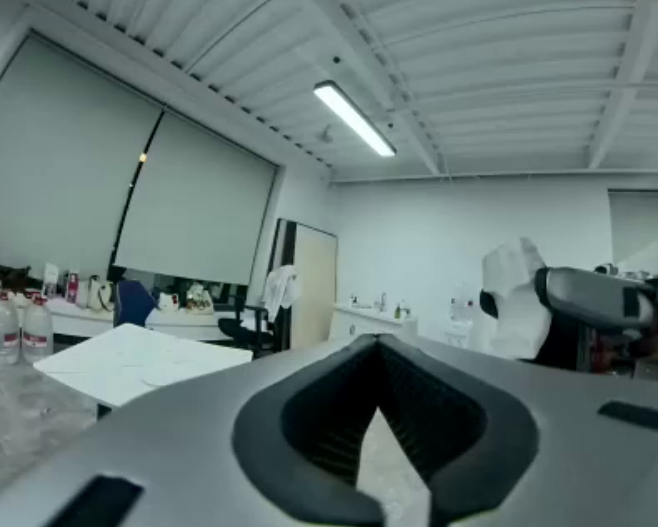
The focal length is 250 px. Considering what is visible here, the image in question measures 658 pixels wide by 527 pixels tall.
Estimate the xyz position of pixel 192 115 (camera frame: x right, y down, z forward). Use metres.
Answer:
(-1.737, -1.696, 2.620)

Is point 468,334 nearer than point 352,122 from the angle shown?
No

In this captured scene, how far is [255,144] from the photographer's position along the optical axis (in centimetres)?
317.5

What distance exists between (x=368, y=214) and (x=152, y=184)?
2.997m

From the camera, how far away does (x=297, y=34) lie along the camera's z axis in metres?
1.510

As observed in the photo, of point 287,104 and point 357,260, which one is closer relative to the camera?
point 287,104

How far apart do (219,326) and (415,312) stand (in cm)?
239.9

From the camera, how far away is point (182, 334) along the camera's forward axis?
2902 mm

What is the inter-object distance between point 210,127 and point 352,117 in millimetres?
2002

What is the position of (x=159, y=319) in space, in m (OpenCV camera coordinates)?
(-1.922, 0.680, 2.715)

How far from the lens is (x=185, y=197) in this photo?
9.472ft

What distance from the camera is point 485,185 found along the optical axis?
111.69 inches

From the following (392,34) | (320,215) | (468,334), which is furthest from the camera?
(320,215)

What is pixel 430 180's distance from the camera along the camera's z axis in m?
3.333

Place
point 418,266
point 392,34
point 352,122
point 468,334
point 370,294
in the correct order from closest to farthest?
point 392,34, point 352,122, point 468,334, point 418,266, point 370,294

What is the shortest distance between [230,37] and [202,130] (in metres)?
1.425

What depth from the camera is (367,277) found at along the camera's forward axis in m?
3.803

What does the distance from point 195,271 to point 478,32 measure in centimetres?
377.2

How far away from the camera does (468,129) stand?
2231mm

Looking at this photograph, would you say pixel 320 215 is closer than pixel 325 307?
No

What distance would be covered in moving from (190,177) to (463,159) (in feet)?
11.736

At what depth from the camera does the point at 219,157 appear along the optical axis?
3088 millimetres

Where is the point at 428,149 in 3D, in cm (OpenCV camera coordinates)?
(118.7, -136.1, 264.7)
